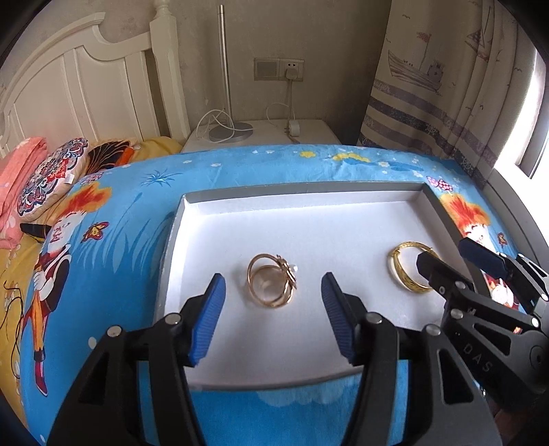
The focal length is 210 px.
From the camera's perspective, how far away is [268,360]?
13.0cm

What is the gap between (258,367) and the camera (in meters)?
0.13

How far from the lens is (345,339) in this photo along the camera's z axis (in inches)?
2.75

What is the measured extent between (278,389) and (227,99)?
73.8cm

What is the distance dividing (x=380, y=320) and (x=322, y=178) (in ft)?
0.72

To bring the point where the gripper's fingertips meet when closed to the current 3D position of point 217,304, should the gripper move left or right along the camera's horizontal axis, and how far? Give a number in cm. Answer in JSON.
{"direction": "left", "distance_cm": 2.8}

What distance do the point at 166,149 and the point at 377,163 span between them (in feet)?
2.09

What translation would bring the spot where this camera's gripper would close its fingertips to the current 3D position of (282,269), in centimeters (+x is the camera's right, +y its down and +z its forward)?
(0.7, -0.3, 2.4)

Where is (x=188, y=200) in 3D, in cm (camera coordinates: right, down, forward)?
(-8.6, -2.6, 20.3)

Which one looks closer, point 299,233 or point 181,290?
point 181,290

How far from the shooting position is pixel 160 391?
1.48 inches

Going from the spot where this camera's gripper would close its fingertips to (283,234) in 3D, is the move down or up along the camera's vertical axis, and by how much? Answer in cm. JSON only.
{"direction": "up", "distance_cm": 2.6}

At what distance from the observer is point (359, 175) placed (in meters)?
0.27

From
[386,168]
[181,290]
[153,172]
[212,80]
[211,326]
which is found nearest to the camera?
[211,326]

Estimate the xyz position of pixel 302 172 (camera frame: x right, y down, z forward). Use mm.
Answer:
(38, -70, 266)

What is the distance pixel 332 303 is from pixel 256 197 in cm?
14.3

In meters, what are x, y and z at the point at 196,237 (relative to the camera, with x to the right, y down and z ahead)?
(-0.075, 0.011, 0.197)

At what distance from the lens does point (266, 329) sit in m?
0.14

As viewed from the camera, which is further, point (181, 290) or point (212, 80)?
point (212, 80)

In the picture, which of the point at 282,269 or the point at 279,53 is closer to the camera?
the point at 282,269

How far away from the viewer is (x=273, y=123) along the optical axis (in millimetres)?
707

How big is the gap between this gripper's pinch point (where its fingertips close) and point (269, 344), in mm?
52

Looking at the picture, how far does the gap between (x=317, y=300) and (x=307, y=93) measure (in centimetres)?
76.8

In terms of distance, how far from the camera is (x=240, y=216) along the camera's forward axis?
0.703 ft

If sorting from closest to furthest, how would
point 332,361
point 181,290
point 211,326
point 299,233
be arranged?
point 211,326, point 332,361, point 181,290, point 299,233

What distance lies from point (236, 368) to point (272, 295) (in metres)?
0.07

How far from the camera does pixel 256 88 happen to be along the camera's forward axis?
0.65 meters
